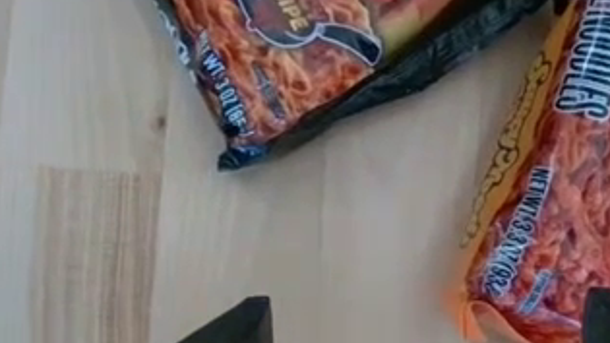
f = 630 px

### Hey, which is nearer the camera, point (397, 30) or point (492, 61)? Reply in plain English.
Point (397, 30) and point (492, 61) differ in depth, and the closer of them is point (397, 30).

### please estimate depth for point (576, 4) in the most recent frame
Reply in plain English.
Point (576, 4) in the most recent frame sits 15.7 centimetres from the camera.

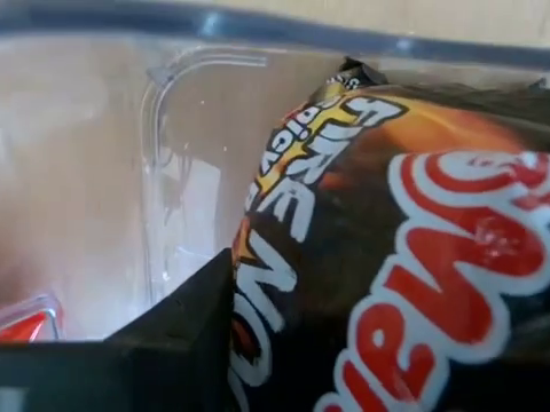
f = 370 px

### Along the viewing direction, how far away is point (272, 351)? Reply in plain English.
Point (272, 351) has a depth from the camera of 6.9 centimetres.

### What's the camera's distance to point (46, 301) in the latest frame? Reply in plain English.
Relative to the camera, point (46, 301) in the latest frame sits at a depth of 15.1 centimetres.

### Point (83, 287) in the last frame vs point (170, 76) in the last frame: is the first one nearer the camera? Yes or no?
no

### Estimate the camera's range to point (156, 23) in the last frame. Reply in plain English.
The estimated depth of point (156, 23) in the last frame from the camera is 11.1 centimetres.

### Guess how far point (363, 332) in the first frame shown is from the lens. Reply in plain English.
Point (363, 332) in the first frame shown has a depth from the camera of 16.9 centimetres.

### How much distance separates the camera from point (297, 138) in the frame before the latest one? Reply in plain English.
Looking through the camera, point (297, 138) in the frame before the latest one is about 16.2 centimetres away.

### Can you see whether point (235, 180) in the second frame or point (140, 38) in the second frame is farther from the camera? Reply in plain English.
Measured from the camera, the farther of point (235, 180) in the second frame and point (140, 38) in the second frame is point (235, 180) in the second frame.

